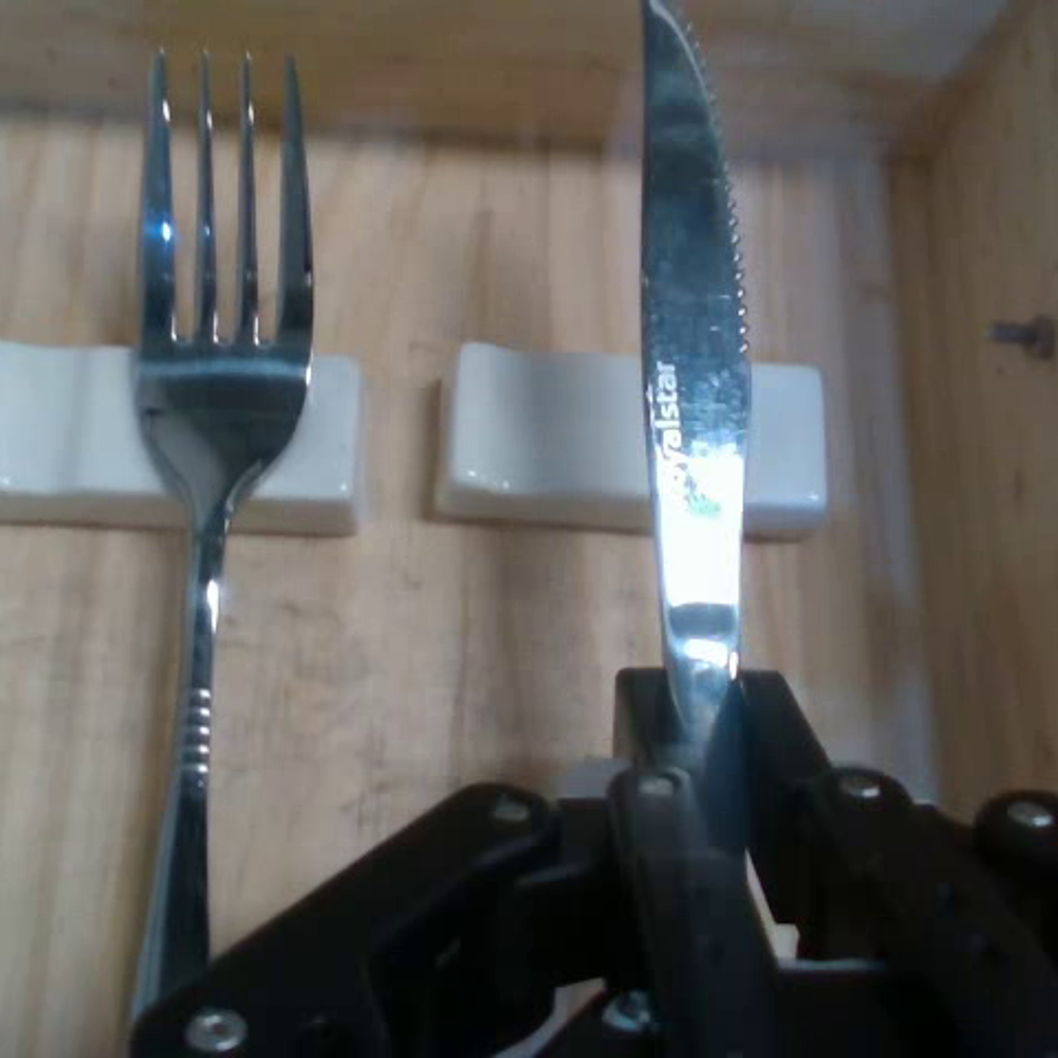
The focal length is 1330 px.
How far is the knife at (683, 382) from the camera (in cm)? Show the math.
True span ~ 1.4 cm
Edges: (645, 384), (749, 380)
Span in the image = sqrt((749 - 645)**2 + (384 - 380)**2) = 104 px
Depth = focal length * true span / span in the image = 1330 * 1.4 / 104 = 17.9 cm
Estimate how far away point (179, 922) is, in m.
0.22
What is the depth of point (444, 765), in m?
0.25
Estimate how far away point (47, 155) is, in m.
0.29
